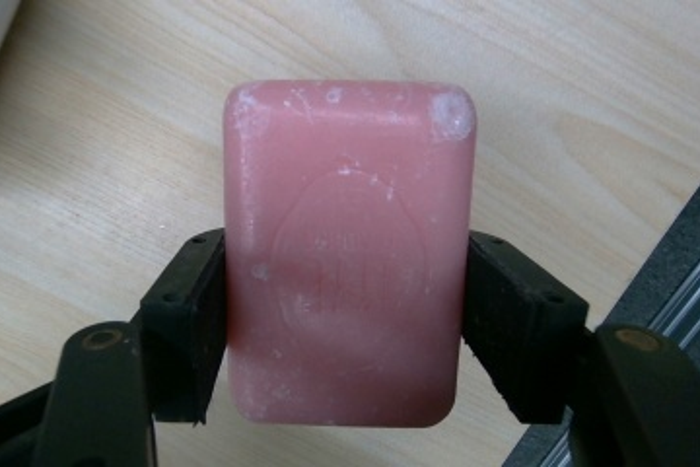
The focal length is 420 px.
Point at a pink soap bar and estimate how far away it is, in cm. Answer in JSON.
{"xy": [349, 150], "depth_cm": 8.0}
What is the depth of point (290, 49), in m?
0.146
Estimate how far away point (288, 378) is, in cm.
8.8
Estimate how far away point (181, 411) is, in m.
0.074
